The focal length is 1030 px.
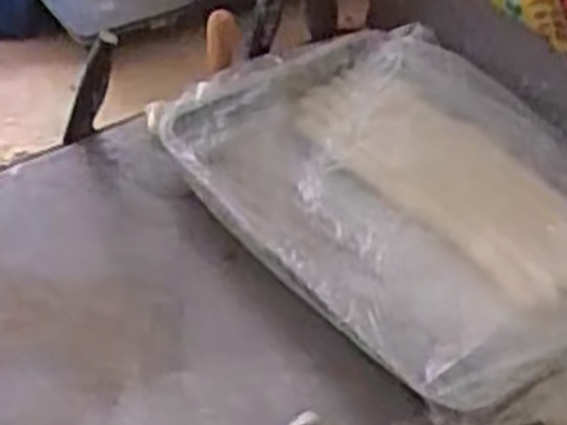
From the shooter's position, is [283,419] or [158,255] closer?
[283,419]

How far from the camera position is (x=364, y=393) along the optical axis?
75.5cm

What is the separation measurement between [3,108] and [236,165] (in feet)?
0.810

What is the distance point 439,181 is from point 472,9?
228 millimetres

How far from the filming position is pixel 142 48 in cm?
101.1

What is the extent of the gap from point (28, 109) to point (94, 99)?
0.092 meters

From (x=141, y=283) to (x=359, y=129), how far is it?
0.256 meters

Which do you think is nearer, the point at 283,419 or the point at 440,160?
the point at 283,419

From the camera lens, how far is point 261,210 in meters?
0.863

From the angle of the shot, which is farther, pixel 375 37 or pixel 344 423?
pixel 375 37

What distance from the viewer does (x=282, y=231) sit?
32.65 inches

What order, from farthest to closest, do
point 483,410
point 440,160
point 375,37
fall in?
point 375,37
point 440,160
point 483,410

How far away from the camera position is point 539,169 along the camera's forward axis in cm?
90.8

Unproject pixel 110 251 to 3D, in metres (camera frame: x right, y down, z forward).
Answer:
(-0.143, 0.032, 0.854)

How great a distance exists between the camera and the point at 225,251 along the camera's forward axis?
0.854m

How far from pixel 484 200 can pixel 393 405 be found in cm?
23.2

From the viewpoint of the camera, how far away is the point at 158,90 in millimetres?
1010

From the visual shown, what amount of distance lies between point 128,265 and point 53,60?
28.4 centimetres

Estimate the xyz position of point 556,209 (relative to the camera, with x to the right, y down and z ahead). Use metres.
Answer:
(0.235, -0.003, 0.887)

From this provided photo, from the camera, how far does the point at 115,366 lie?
2.525ft

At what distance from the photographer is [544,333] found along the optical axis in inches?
29.81

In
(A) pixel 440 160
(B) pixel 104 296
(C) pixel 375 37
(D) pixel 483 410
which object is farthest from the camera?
(C) pixel 375 37

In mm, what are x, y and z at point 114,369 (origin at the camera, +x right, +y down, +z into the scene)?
(-125, 116, 768)
